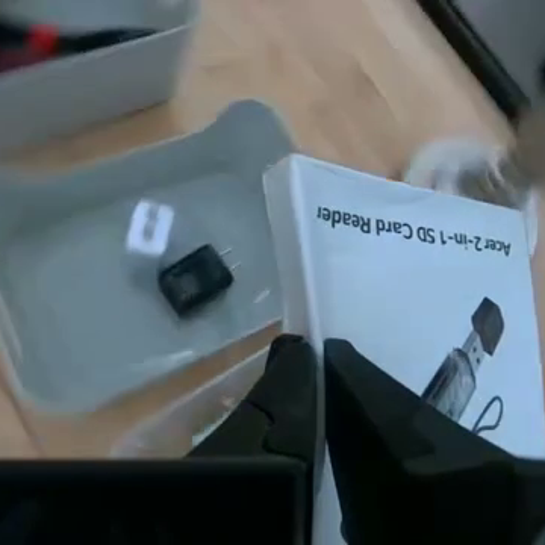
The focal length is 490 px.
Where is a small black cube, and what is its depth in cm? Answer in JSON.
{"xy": [193, 280], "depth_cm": 31.6}
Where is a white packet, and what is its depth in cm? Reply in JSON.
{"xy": [409, 305], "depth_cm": 13.2}
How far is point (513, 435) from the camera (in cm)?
14.7
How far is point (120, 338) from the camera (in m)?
0.32
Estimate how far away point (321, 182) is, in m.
0.12
